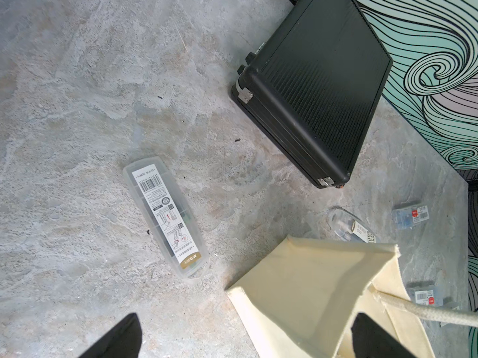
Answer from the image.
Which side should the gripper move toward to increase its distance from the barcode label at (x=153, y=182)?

right

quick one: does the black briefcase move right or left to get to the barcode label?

left

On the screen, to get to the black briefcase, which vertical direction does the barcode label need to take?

up

